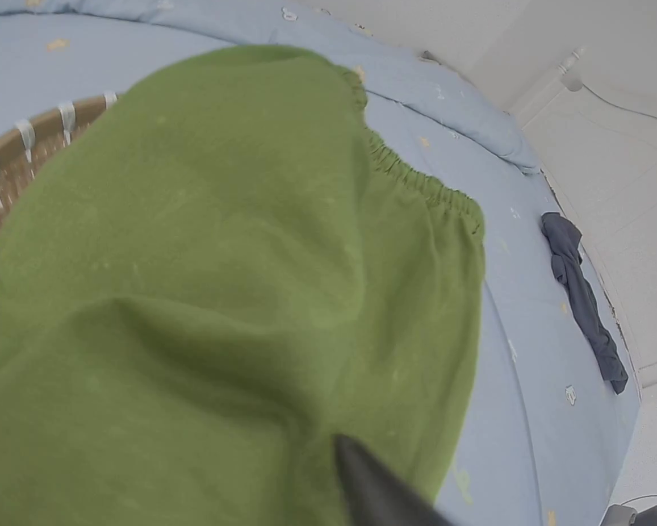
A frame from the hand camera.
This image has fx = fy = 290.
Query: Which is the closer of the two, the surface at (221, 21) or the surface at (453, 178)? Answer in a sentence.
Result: Depth-wise, of the surface at (221, 21) and the surface at (453, 178), the nearer is the surface at (221, 21).
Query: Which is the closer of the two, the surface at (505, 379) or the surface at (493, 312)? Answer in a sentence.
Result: Depth-wise, of the surface at (505, 379) and the surface at (493, 312), the nearer is the surface at (505, 379).
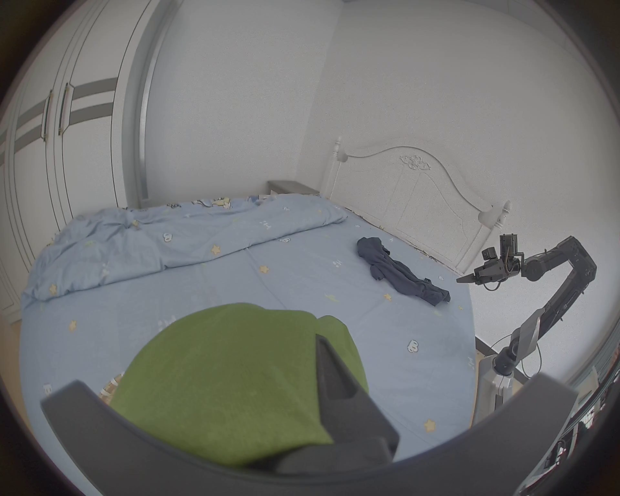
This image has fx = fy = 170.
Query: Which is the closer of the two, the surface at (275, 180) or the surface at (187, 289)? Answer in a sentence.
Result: Depth-wise, of the surface at (275, 180) and the surface at (187, 289), the nearer is the surface at (187, 289).
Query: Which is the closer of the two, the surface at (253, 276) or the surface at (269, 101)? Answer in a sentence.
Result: Depth-wise, of the surface at (253, 276) and the surface at (269, 101), the nearer is the surface at (253, 276).
